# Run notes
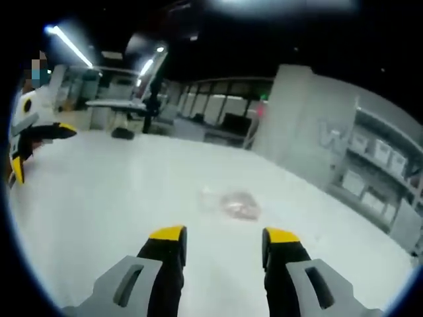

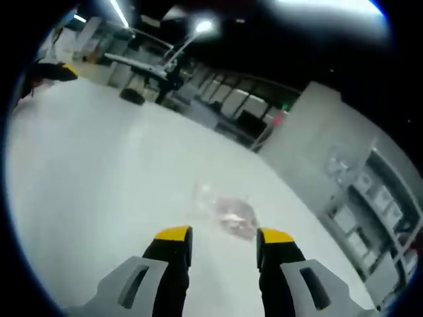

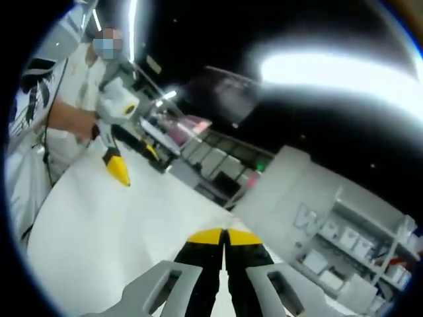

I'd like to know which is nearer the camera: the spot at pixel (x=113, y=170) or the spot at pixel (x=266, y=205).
the spot at pixel (x=113, y=170)
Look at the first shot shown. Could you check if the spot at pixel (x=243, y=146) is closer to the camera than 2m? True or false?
false
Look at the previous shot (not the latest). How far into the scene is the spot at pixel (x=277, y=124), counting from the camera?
2.68m
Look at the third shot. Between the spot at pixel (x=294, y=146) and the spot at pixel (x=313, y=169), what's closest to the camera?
the spot at pixel (x=313, y=169)
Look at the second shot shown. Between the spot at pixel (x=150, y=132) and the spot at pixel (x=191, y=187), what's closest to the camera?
the spot at pixel (x=191, y=187)
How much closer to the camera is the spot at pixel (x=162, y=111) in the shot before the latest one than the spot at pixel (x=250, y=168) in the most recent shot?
3.91m
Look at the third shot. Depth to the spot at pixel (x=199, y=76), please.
0.90m
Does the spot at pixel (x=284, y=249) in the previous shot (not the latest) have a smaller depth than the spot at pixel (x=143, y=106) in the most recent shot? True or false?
true
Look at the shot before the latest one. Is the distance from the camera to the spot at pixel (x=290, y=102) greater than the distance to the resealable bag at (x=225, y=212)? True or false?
true
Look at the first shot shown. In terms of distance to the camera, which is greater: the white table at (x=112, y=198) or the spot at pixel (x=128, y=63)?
the spot at pixel (x=128, y=63)
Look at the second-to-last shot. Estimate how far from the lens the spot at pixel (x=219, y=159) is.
0.43m
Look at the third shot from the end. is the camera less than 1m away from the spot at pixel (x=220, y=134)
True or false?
false
